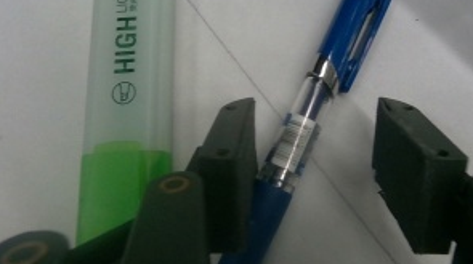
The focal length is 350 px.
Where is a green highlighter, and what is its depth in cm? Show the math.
Location: (125, 76)
Edge pixels: (88, 80), (171, 85)
Span in pixels = sqrt((171 - 88)^2 + (85 - 80)^2) = 83 px
Actual span ≈ 2.4 cm
Depth = focal length * actual span / span in pixels = 350 * 2.4 / 83 = 10.1 cm
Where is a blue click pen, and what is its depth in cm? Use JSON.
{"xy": [347, 28], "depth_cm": 11.3}
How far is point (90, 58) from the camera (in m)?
0.107
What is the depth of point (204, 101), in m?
0.115
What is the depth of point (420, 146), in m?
0.071
